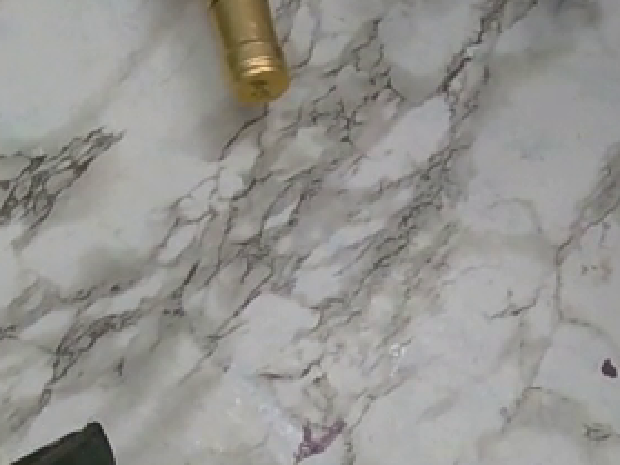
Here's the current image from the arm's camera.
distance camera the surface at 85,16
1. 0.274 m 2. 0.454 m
2. 0.454 m
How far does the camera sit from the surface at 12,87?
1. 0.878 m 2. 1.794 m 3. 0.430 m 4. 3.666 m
3. 0.430 m
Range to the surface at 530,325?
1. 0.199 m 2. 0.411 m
2. 0.411 m
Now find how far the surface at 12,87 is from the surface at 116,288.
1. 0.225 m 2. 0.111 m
2. 0.111 m
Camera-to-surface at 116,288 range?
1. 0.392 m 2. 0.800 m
1. 0.392 m
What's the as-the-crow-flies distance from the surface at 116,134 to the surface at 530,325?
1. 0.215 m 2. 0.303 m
1. 0.215 m
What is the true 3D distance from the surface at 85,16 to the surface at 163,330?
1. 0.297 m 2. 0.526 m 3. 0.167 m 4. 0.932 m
3. 0.167 m
